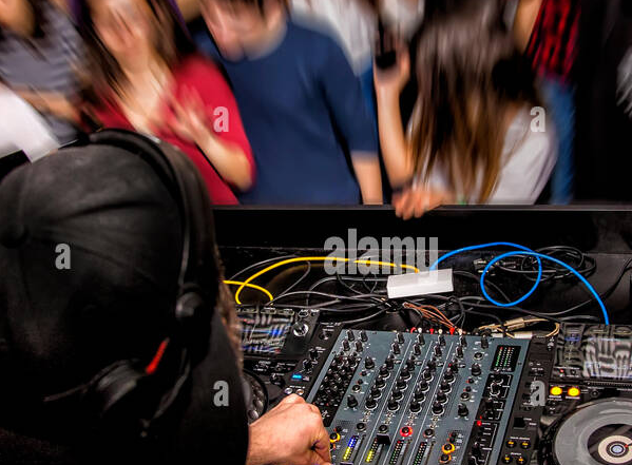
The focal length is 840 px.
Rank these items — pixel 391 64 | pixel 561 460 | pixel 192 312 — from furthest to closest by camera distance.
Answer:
pixel 391 64
pixel 561 460
pixel 192 312

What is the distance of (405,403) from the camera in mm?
1431

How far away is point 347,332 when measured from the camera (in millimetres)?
1659

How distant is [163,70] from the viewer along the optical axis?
2003 mm

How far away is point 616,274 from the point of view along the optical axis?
1.82m

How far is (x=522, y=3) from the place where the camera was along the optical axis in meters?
1.68

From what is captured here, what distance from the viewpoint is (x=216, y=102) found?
6.60 feet

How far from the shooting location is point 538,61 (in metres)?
1.72

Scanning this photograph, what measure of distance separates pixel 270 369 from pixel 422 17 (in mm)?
779

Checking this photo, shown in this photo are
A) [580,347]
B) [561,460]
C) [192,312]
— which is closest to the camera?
[192,312]

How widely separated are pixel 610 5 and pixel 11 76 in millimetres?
1380

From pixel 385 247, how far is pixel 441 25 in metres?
0.55

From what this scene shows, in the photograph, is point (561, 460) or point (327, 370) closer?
point (561, 460)

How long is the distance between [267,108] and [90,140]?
1055mm

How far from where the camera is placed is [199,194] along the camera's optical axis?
2.98 ft

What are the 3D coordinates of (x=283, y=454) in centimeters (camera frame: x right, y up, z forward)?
(-5, -36, 133)

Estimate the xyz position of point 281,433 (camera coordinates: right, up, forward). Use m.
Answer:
(-0.06, -0.33, 1.35)

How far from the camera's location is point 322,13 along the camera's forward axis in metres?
1.81

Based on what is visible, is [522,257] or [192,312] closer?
[192,312]

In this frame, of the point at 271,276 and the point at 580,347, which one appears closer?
the point at 580,347

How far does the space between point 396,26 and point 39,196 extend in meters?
1.11

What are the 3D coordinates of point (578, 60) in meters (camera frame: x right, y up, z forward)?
(0.53, 0.35, 1.70)

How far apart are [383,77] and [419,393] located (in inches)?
28.9
